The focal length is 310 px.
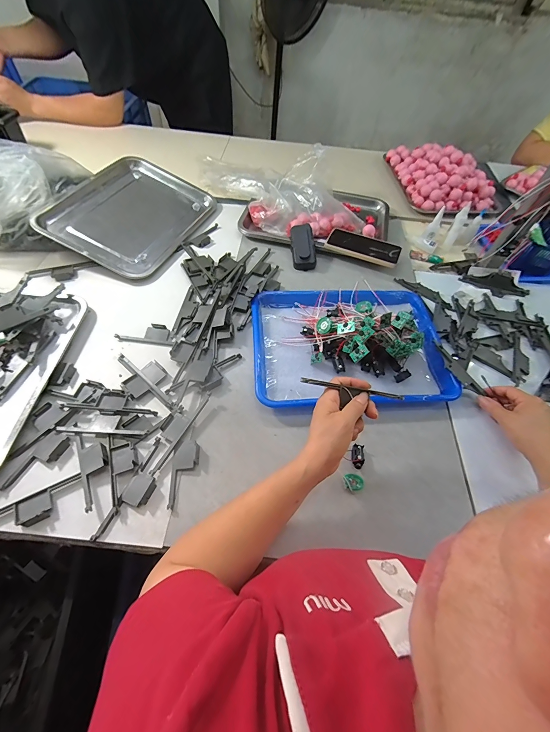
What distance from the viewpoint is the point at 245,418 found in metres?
0.48

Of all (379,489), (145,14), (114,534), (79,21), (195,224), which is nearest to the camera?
(114,534)

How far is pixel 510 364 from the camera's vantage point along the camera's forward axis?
1.877ft

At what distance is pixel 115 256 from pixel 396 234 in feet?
2.19

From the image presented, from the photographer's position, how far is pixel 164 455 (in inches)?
17.44

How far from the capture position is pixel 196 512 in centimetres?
40.5

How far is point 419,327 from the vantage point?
0.60m

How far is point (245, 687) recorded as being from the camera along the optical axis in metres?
0.14

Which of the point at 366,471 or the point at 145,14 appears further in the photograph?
the point at 145,14

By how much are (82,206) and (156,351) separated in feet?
1.43

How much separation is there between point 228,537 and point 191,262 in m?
0.55

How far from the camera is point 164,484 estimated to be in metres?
0.42

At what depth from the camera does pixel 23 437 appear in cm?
44.5

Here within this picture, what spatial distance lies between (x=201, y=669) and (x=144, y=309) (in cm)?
55.7

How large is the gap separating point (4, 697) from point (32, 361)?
0.58 m

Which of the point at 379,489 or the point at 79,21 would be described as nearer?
the point at 379,489

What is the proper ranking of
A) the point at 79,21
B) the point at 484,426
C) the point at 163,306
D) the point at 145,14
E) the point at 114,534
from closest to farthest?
the point at 114,534
the point at 484,426
the point at 163,306
the point at 79,21
the point at 145,14

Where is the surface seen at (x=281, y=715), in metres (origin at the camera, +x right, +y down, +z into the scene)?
(0.003, 0.153, 0.136)

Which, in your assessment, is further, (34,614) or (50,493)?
(34,614)

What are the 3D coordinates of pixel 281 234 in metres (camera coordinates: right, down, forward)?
(0.015, -0.316, 0.747)

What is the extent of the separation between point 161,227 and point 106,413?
0.49 m

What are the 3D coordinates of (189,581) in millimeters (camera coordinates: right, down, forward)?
(-72, 183, 264)

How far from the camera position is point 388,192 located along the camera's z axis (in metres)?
0.92
